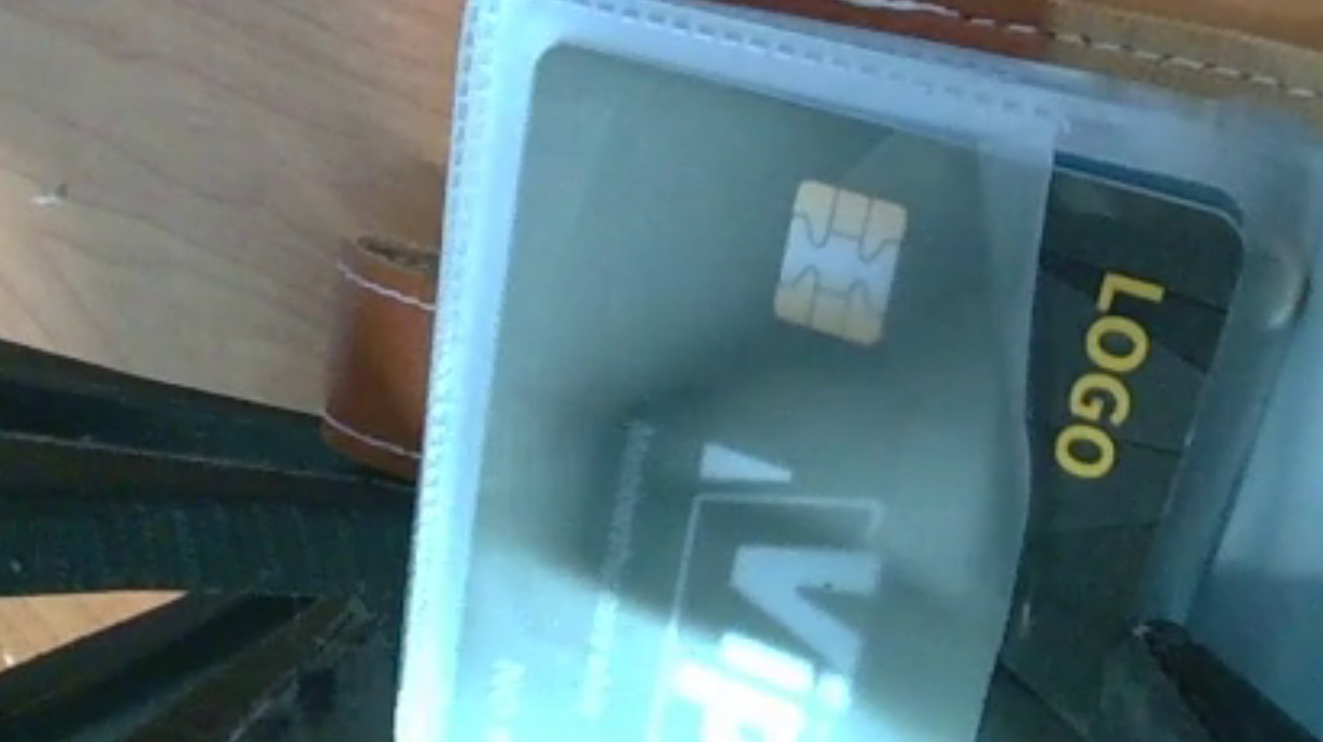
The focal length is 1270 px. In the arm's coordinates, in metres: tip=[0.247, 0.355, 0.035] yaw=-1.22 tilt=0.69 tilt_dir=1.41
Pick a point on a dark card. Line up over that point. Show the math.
Dark card: pixel (1143, 401)
Going straight down, the gripper lands at: (801, 632)
Offset right in the image ≈ 0.025 m
Offset up in the image ≈ 0.021 m
Image right, in the arm's axes = (cos(yaw), sin(yaw)) = (cos(-1.22), sin(-1.22)) = (0.344, -0.939)
Image up, in the arm's axes = (-sin(yaw), cos(yaw)) = (0.939, 0.344)
Move = offset right · image right + offset up · image up = 0.025 · (0.344, -0.939) + 0.021 · (0.939, 0.344) = (0.028, -0.016) m
Goal = tip + move = (0.247, 0.355) + (0.028, -0.016) = (0.275, 0.339) m
Distance to move = √(0.028² + (-0.016)²) = 0.032 m
Lined up before the move (within 0.02 m)? 0.032 ≥ 0.02, so no
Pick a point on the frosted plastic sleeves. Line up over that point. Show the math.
Frosted plastic sleeves: pixel (485, 533)
Going straight down, the gripper lands at: (801, 632)
Offset right in the image ≈ -0.031 m
Offset up in the image ≈ 0.002 m
Image right, in the arm's axes = (cos(yaw), sin(yaw)) = (cos(-1.22), sin(-1.22)) = (0.344, -0.939)
Image up, in the arm's axes = (-sin(yaw), cos(yaw)) = (0.939, 0.344)
Move = offset right · image right + offset up · image up = -0.031 · (0.344, -0.939) + 0.002 · (0.939, 0.344) = (-0.009, 0.030) m
Goal = tip + move = (0.247, 0.355) + (-0.009, 0.030) = (0.238, 0.385) m
Distance to move = √((-0.009)² + 0.030²) = 0.031 m
Lined up before the move (within 0.02 m)? 0.031 ≥ 0.02, so no
